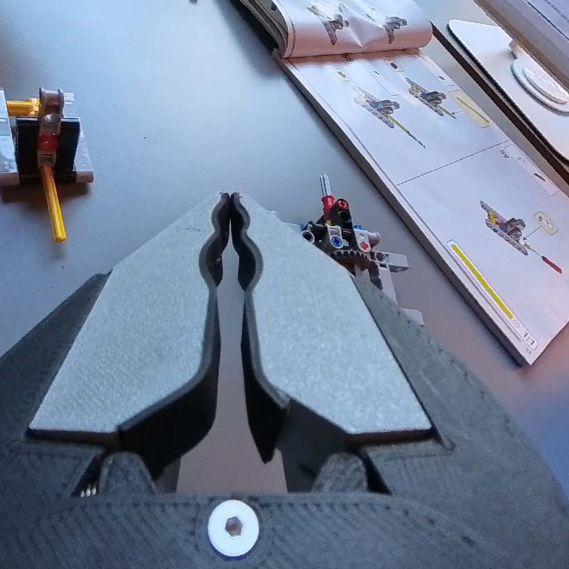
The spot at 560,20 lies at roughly 379 millimetres from the camera.
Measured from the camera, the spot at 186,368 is 75 millimetres away.
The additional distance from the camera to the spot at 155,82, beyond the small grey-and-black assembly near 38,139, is 81 millimetres.
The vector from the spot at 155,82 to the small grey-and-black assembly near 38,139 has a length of 106 millimetres.
